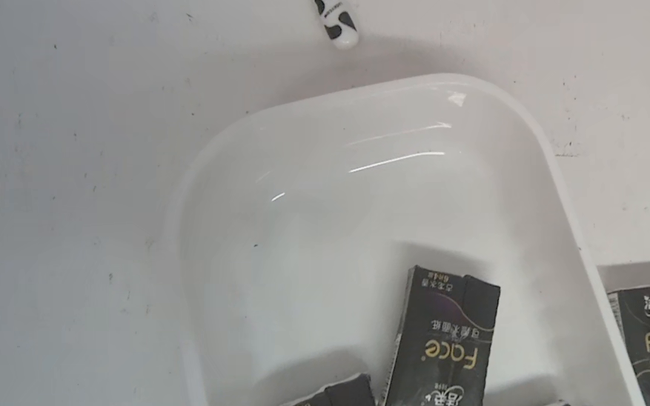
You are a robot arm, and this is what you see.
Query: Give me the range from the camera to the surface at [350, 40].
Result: Approximately 12in.
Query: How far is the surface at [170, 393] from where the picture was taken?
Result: Estimated at 11in.
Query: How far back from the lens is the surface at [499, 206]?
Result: It's roughly 11in from the lens.
